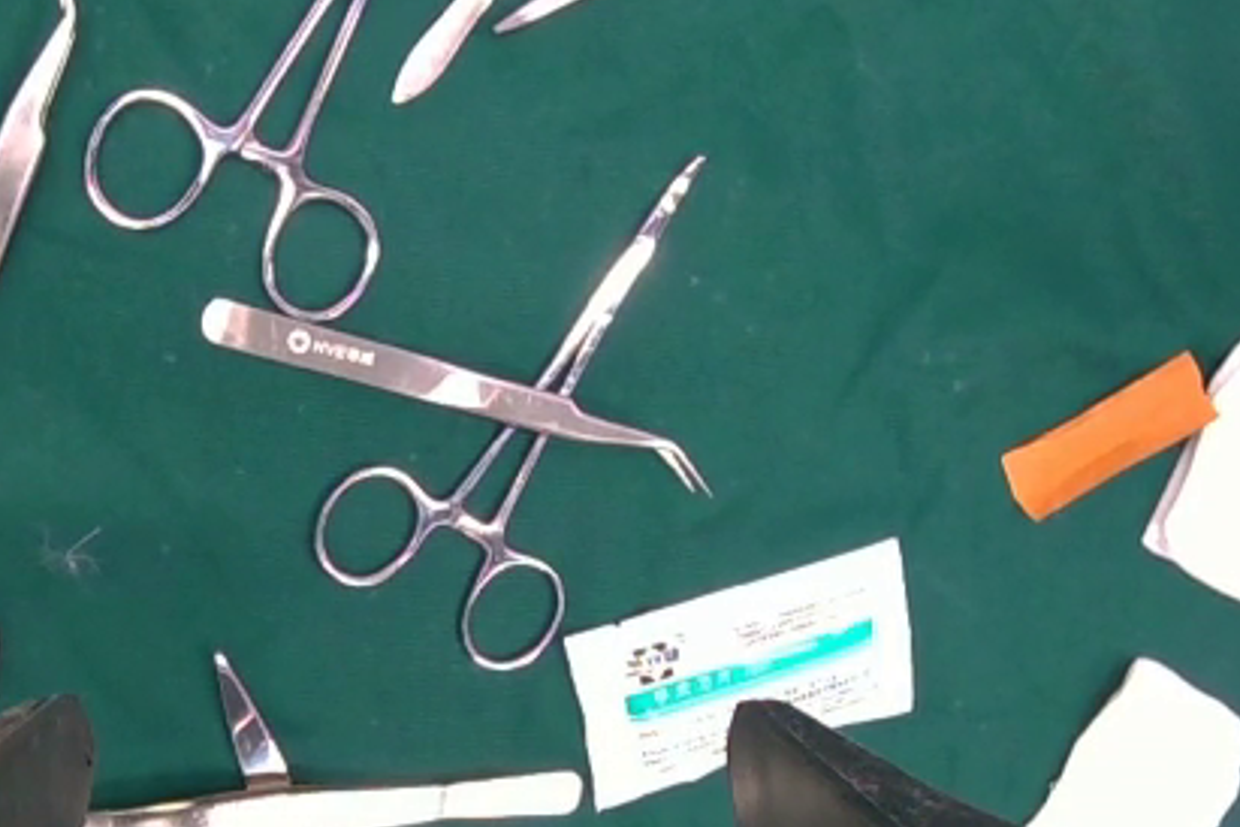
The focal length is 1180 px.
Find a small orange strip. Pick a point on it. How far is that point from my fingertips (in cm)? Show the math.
Where the fingertips would meet: pixel (405, 719), depth ≈ 14.9 cm
Small orange strip: pixel (1108, 433), depth ≈ 31.4 cm
Forward = object depth − fingertip depth = 31.4 − 14.9 = 16.5 cm
Right of the fingertips ≈ 18.2 cm
Down from the fingertips ≈ -5.8 cm
Total distance = √(forward² + right² + down²) = √(16.5² + 18.2² + (-5.8)²) = 25.2 cm
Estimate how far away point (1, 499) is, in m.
0.250
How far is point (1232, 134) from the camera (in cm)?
30.5
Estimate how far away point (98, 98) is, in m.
0.238
